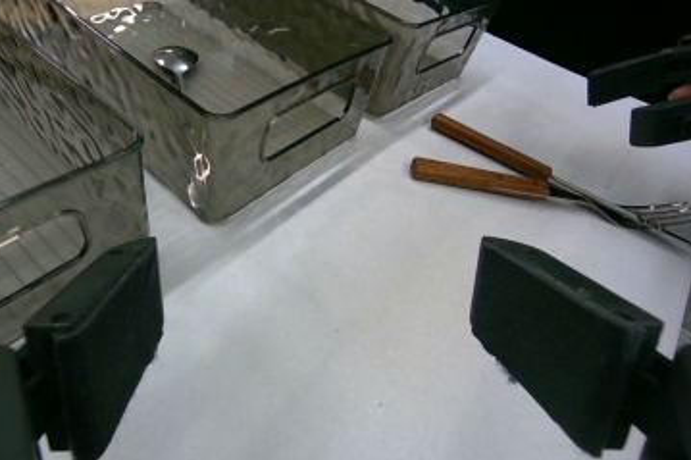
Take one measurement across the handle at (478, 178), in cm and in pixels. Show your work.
Real size ≈ 9.9 cm
Endpoints: (410, 167), (547, 190)
Size in pixels = √((547 - 410)² + (190 - 167)²) = 139 px
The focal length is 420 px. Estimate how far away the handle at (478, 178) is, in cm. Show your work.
Distance = focal length × real size / size in pixels = 420 × 9.9 / 139 = 29.9 cm
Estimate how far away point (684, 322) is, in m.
0.253
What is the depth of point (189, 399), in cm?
18.1
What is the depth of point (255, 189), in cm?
25.1
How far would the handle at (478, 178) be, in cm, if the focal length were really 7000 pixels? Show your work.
Distance = focal length × real size / size in pixels = 7000 × 9.9 / 139 = 498.6 cm
